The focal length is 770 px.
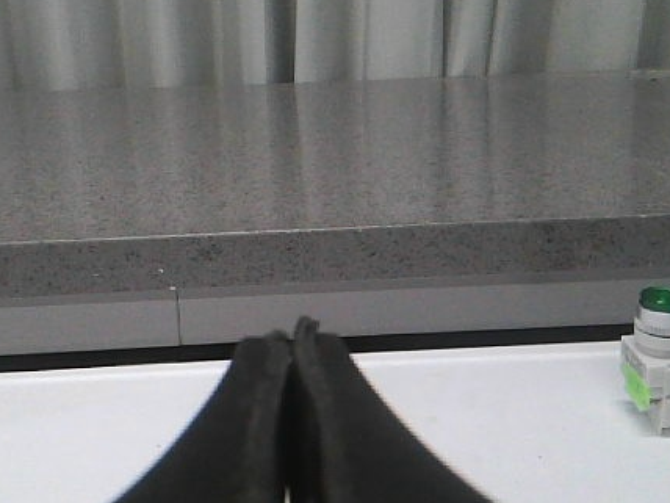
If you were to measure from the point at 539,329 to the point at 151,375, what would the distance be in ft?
0.908

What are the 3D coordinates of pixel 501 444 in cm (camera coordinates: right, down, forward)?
(9.5, 10.9, 45.4)

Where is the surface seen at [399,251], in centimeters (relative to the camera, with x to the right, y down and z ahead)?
(4.4, 0.0, 52.3)

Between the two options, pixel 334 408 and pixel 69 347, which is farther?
pixel 69 347

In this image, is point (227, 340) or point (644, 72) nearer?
point (227, 340)

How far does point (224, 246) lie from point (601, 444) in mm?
257

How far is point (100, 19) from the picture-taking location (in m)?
1.083

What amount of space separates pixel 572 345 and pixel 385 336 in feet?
0.429

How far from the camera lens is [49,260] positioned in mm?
506

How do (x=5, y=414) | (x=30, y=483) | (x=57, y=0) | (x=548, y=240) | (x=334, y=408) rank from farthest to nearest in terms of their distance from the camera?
(x=57, y=0) → (x=548, y=240) → (x=5, y=414) → (x=30, y=483) → (x=334, y=408)

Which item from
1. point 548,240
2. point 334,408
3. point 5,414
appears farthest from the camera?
point 548,240

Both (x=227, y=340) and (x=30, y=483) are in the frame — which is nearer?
(x=30, y=483)

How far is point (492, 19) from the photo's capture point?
111.4 centimetres

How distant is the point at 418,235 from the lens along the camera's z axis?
520 mm

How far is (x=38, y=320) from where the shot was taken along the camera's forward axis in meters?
0.531

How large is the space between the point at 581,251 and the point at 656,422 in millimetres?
123

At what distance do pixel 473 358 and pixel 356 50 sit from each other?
693 mm

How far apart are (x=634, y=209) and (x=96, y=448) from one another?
0.384 m

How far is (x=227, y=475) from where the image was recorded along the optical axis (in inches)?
3.16

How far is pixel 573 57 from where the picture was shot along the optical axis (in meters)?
1.179

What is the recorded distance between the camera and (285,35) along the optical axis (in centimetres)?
111.0

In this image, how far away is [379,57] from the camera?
3.656 feet

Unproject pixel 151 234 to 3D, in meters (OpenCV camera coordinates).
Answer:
(-0.125, -0.012, 0.514)
